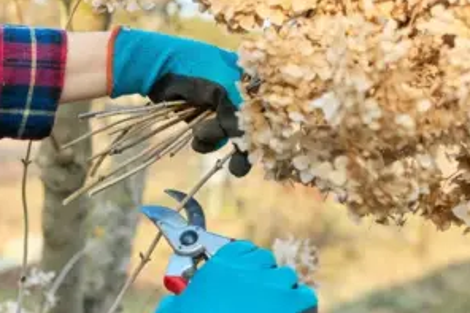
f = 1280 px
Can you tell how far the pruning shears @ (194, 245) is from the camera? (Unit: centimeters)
About 115.5 cm.
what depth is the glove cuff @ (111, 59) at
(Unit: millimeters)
The depth is 1241 mm.
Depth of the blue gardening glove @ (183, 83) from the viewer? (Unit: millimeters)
1217 mm from the camera.
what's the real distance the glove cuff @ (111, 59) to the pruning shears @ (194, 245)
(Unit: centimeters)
About 20.9 cm.
